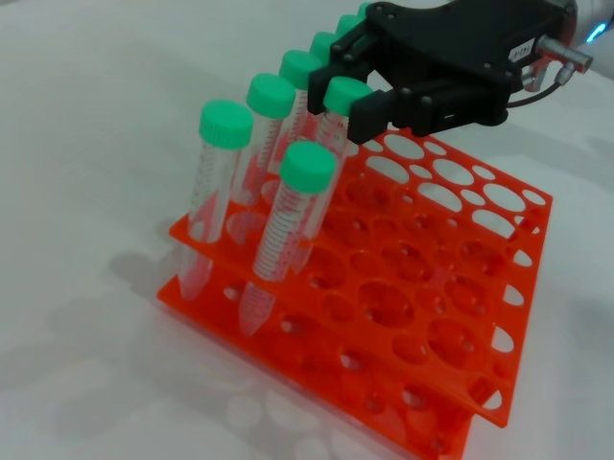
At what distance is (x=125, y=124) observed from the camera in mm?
395

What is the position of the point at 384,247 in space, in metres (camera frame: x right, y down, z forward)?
(0.044, 0.008, 0.303)

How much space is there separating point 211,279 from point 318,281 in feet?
0.200

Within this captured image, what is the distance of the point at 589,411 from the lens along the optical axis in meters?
0.335

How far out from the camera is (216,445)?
0.828ft

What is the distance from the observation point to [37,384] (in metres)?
0.247

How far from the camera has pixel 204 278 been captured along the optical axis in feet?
0.936

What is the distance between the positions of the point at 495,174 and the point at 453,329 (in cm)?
15.5

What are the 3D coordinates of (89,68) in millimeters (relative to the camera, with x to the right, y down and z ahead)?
(-154, -121, 431)

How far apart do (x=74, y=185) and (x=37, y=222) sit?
0.120 feet

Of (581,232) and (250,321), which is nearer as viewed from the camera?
(250,321)

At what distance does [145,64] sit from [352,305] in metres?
0.294

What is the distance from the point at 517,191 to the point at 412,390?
0.171 m

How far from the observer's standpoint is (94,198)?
0.335m

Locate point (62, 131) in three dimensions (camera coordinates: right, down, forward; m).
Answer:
(-0.149, -0.064, 0.370)

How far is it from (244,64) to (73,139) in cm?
19.3

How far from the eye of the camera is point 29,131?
14.19 inches

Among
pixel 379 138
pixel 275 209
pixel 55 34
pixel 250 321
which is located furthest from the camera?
pixel 55 34

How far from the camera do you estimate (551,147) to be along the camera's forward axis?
586 millimetres

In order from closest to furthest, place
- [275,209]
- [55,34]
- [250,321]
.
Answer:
[275,209], [250,321], [55,34]

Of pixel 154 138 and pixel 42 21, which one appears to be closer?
pixel 154 138

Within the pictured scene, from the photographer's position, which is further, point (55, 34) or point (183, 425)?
point (55, 34)

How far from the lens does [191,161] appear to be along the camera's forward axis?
0.387 m
